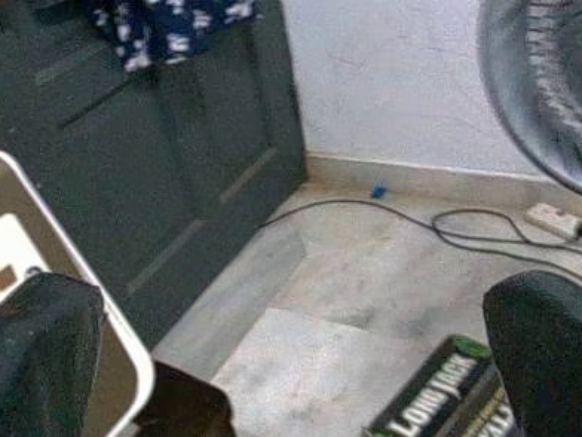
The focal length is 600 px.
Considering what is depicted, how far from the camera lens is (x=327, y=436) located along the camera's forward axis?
3.133ft

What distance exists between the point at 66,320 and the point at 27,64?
2.932 ft

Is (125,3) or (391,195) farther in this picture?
(391,195)

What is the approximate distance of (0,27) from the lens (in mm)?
825

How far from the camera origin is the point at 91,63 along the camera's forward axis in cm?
96.5

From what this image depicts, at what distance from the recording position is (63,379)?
79 millimetres

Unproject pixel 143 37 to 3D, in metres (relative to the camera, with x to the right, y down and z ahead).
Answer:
(-0.241, -0.291, 0.987)

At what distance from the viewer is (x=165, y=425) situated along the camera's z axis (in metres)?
0.505

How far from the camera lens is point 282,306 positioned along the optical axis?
1216 millimetres

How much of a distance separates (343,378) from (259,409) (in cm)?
15.6

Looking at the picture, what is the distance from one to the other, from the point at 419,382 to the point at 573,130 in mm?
500

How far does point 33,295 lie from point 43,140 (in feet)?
2.942

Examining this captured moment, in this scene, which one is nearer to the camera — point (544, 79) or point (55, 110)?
point (544, 79)

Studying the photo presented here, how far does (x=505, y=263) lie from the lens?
1.201 metres

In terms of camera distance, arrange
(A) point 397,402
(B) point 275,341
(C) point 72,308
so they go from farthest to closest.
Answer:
(B) point 275,341, (A) point 397,402, (C) point 72,308

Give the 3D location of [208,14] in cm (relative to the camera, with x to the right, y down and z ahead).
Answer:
(-14.6, -35.5, 107.6)

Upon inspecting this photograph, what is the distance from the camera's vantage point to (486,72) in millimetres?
455

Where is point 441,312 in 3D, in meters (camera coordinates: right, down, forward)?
(0.276, 0.176, 1.127)

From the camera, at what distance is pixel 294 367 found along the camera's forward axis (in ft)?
3.548

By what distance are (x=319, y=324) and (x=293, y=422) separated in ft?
0.733

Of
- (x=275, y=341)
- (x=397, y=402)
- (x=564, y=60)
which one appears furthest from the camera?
(x=275, y=341)

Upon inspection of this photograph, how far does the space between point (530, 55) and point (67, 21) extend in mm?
720
